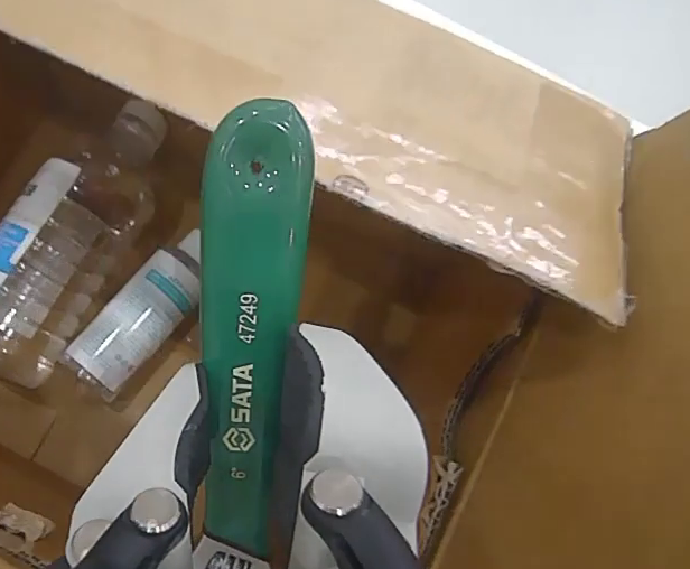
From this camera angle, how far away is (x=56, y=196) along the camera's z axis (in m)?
0.268

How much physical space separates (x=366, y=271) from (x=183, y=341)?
13.2 centimetres

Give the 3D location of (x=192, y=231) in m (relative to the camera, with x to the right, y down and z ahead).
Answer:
(-0.101, -0.035, 0.346)

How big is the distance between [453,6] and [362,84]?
334 millimetres

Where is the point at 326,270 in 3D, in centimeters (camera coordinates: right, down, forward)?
(-1.5, -0.9, 37.2)

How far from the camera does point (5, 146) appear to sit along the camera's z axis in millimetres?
312

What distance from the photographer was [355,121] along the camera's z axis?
0.571 ft

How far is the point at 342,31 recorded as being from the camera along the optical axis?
203mm

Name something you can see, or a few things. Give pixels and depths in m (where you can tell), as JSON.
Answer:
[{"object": "clear plastic bottle", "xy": [54, 268]}, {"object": "smaller white bottle", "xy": [137, 314], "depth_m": 0.283}]

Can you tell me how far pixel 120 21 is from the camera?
6.55 inches

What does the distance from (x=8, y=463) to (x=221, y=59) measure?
0.220 metres

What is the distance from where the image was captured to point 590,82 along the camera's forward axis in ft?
1.566

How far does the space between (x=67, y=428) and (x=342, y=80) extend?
25.0 centimetres

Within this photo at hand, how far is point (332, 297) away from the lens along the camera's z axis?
1.203 feet

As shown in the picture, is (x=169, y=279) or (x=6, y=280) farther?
(x=169, y=279)

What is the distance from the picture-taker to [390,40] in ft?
0.687
